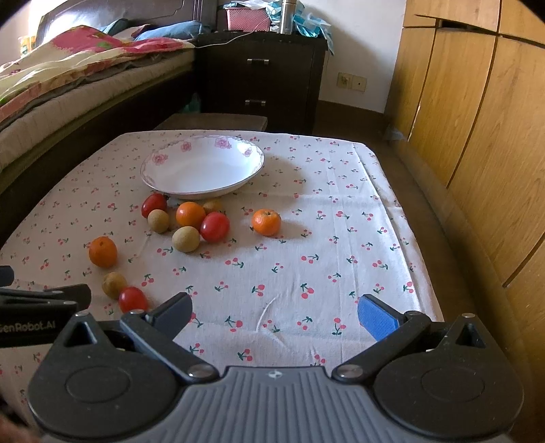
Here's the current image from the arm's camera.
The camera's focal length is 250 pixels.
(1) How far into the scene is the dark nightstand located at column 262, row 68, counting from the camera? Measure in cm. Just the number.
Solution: 92.0
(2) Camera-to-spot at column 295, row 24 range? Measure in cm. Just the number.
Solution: 80.6
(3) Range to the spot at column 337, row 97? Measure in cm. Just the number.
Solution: 131.8
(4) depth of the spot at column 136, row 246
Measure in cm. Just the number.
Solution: 26.4
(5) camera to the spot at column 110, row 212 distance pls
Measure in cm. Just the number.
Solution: 29.9
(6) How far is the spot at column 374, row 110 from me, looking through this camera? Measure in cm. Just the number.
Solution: 133.9
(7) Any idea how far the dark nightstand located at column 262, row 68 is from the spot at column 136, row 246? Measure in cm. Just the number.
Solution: 98.9
